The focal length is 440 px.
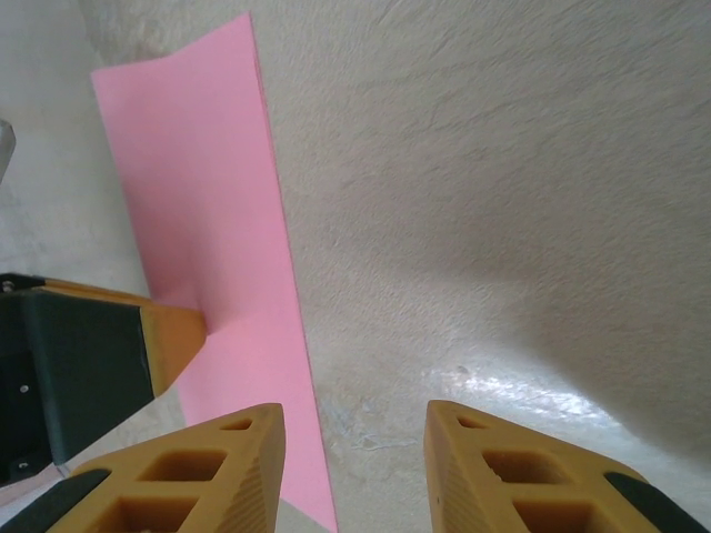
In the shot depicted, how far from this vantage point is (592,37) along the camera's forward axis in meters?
0.078

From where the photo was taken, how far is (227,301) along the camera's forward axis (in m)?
0.188

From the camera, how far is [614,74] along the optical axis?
7.7 cm

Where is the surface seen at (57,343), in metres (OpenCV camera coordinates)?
(-0.099, 0.027, 0.146)

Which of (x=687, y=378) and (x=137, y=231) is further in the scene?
(x=137, y=231)

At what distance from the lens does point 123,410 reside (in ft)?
0.522

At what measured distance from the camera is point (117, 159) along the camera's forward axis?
0.226 meters

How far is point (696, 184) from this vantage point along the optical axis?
0.241 feet

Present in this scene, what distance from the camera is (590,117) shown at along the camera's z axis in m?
0.081

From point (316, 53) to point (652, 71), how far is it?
81mm

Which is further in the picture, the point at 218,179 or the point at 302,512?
the point at 302,512

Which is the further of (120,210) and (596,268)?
(120,210)

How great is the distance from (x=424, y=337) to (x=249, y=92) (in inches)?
3.78

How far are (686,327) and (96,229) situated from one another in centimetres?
29.7

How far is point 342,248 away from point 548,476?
82mm

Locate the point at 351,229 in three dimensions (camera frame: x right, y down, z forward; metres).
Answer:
(0.000, -0.010, 0.129)

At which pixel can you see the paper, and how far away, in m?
[206, 221], 0.183 m

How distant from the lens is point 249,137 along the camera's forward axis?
0.149 meters
